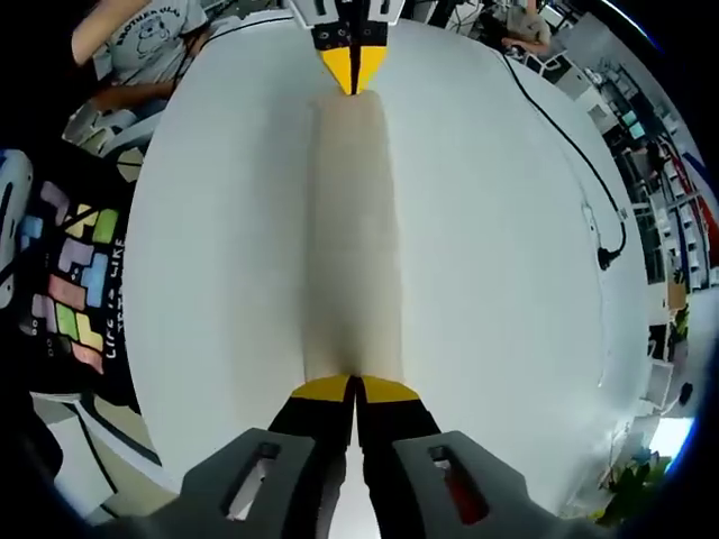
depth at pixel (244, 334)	14 centimeters.
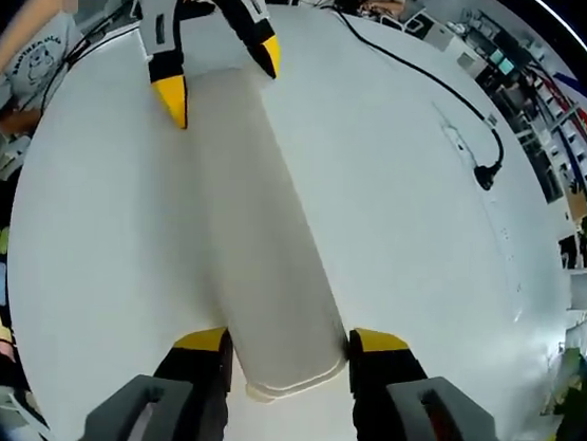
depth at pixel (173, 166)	15 centimeters.
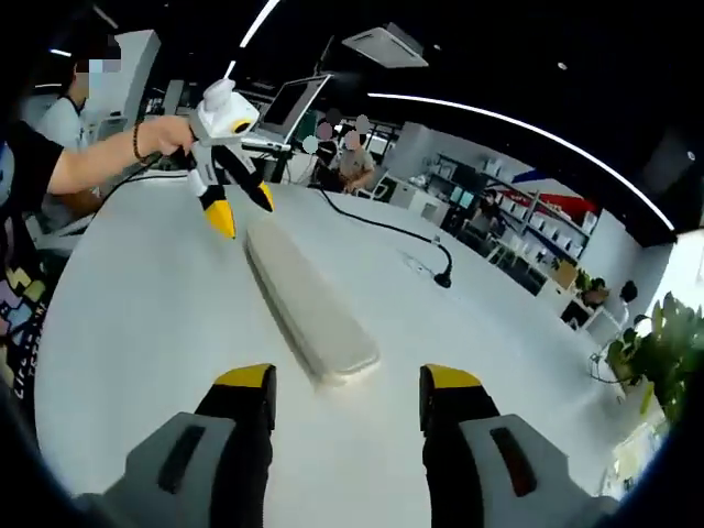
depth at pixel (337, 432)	13 centimeters.
